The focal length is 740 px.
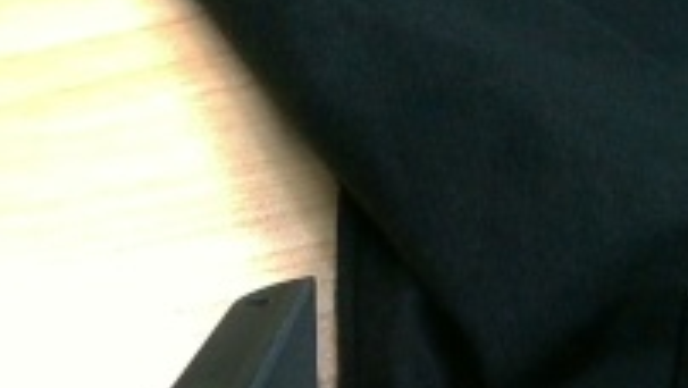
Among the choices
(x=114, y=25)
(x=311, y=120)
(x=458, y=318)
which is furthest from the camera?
(x=114, y=25)

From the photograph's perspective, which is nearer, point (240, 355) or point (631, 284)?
point (240, 355)

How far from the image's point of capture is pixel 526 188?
0.366 feet

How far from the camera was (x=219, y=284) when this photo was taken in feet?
0.41

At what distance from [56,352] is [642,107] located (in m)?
0.12

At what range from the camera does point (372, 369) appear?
97 mm

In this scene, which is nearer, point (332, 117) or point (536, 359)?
point (536, 359)

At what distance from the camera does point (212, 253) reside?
0.13 m

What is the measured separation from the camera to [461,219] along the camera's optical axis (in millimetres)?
108

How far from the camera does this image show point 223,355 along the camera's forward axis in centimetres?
7.8

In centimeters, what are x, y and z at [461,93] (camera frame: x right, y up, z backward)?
(1.9, 1.6, -12.0)

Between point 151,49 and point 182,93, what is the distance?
0.48 inches

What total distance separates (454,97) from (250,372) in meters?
0.06

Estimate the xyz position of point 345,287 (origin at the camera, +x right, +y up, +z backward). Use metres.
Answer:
(0.000, -0.013, -0.104)

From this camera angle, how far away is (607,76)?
150 mm

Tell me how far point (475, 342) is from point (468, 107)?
40mm

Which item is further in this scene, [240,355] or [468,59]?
[468,59]

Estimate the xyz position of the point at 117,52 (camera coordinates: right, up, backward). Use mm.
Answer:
(-42, 26, -148)

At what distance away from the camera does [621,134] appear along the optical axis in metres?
0.13

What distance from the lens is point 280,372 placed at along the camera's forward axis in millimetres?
79

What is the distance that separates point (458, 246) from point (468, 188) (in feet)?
0.04

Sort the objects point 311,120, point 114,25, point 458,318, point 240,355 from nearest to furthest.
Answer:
point 240,355, point 458,318, point 311,120, point 114,25

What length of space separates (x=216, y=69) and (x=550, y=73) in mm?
63
